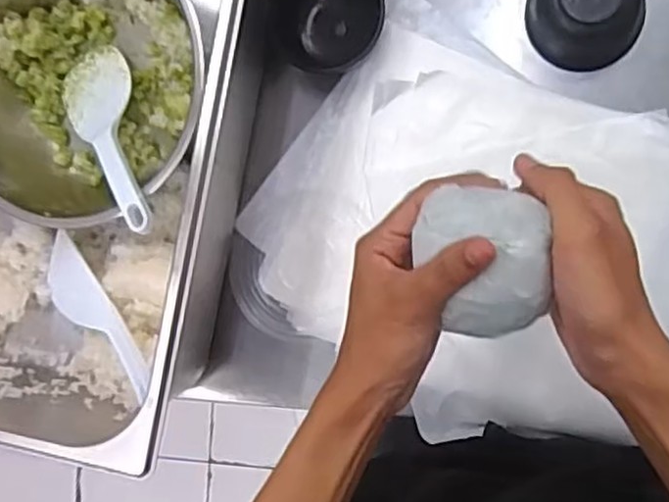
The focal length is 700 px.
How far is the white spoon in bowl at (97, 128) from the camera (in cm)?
55.8
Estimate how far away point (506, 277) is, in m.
0.34
